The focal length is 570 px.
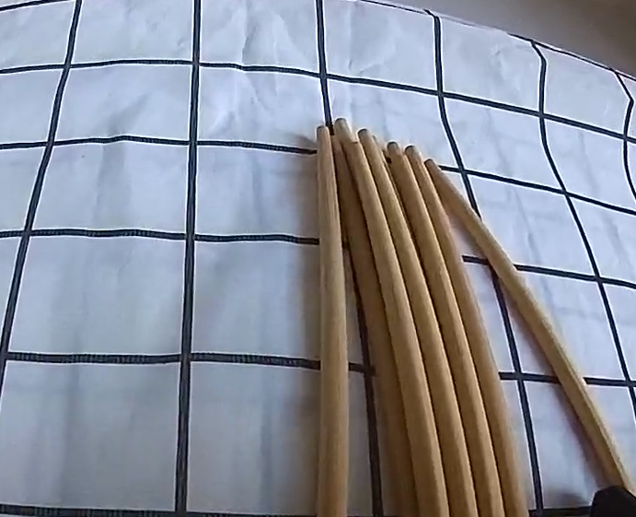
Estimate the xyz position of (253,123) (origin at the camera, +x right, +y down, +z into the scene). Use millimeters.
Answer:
(-20, -46, 188)

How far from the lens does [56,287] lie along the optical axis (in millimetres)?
137

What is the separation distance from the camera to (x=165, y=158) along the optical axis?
17.1 centimetres

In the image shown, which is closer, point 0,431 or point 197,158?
point 0,431

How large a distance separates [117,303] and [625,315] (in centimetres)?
16.7

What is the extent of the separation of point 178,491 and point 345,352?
0.05 metres

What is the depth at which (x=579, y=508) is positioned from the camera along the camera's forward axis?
13.3cm

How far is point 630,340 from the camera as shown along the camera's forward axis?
17.3cm

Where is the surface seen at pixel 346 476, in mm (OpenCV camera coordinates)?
(8, 49, 122)

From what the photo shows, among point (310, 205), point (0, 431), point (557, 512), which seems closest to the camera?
point (0, 431)

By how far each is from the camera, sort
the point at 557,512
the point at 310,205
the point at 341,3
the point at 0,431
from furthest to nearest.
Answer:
the point at 341,3 > the point at 310,205 > the point at 557,512 > the point at 0,431

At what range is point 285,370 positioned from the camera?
13.6cm

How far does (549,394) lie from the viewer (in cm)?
15.2

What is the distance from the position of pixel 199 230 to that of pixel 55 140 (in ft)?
0.20

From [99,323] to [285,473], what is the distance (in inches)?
2.34

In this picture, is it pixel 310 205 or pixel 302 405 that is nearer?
pixel 302 405

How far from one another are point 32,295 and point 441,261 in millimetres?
113

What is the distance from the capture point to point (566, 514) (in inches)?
5.17

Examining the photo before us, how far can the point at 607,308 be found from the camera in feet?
0.59

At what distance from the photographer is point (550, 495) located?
0.438 ft

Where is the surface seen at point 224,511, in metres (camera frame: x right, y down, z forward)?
(-0.019, 0.055, 0.112)

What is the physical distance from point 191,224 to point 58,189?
4.3cm

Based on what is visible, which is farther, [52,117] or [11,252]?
[52,117]
